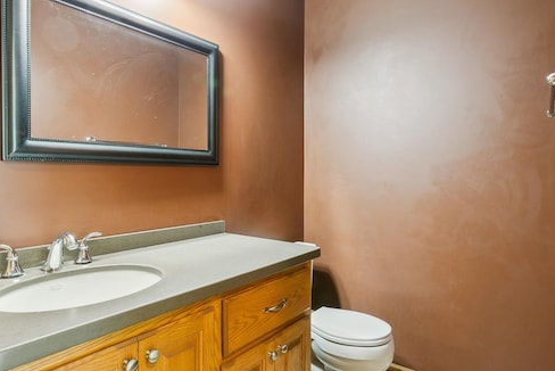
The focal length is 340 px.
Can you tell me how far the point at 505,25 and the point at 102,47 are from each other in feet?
5.88

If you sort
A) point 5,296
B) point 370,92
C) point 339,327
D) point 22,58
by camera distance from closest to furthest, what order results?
point 5,296 → point 22,58 → point 339,327 → point 370,92

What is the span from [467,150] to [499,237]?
1.45ft

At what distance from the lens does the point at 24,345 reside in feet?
1.78

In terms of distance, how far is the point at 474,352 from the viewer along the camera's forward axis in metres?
1.77

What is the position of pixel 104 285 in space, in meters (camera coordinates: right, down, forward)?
(-0.55, 0.31, 1.05)

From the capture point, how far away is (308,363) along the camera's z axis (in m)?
1.35

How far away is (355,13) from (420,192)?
3.77 ft

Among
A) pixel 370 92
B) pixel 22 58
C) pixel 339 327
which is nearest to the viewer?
pixel 22 58

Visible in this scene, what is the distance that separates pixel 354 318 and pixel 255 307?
889 mm

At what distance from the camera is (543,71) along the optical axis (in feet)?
5.25

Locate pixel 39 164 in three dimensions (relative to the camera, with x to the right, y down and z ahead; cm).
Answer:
(-77, -7, 106)

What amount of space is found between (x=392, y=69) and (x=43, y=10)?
1.67 m

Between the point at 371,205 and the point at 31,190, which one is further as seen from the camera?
the point at 371,205

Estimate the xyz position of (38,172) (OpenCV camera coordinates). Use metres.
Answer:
(-0.77, -0.04, 1.05)

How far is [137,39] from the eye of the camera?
1.33m

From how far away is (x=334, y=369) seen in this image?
160 cm

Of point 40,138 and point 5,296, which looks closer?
point 5,296

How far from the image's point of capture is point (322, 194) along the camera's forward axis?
7.39 ft

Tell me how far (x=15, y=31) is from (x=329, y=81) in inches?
65.9

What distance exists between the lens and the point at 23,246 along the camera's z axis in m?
1.01

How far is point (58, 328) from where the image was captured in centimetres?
60

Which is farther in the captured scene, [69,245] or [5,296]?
[69,245]
